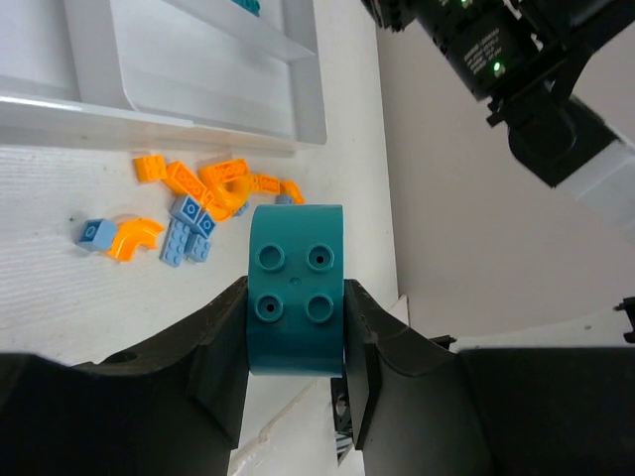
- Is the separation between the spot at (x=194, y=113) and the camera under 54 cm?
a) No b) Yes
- b
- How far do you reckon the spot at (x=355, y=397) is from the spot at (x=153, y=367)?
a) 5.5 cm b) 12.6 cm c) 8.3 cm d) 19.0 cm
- a
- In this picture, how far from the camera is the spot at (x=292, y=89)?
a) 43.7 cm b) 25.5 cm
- a
